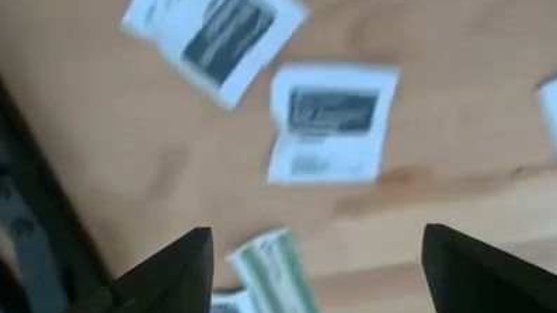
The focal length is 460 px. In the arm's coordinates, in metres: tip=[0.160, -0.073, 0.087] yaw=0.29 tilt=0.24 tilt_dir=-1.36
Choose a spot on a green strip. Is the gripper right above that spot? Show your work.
Green strip: at (284, 295)
Where the gripper would land: (303, 85)
Offset right in the image ≈ -0.006 m
Offset up in the image ≈ -0.122 m
Image right, in the arm's axes = (cos(yaw), sin(yaw)) = (cos(0.29), sin(0.29)) = (0.958, 0.286)
Image up, in the arm's axes = (-sin(yaw), cos(yaw)) = (-0.286, 0.958)
Move = offset right · image right + offset up · image up = -0.006 · (0.958, 0.286) + (-0.122) · (-0.286, 0.958) = (0.029, -0.119) m
Target = tip + move = (0.160, -0.073) + (0.029, -0.119) = (0.189, -0.192) m
Distance to move = √(0.029² + (-0.119)²) = 0.122 m
Lined up (within 0.02 m)? 0.122 ≥ 0.02, so no
